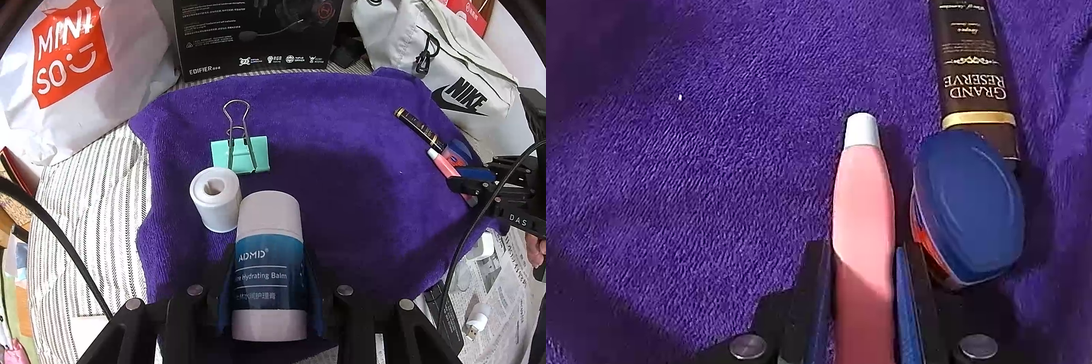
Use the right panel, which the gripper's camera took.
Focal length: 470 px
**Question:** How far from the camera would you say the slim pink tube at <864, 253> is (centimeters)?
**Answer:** Approximately 11.5 cm.

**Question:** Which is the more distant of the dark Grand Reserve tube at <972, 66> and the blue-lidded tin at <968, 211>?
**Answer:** The dark Grand Reserve tube.

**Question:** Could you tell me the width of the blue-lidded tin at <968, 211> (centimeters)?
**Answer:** Approximately 2.6 cm.

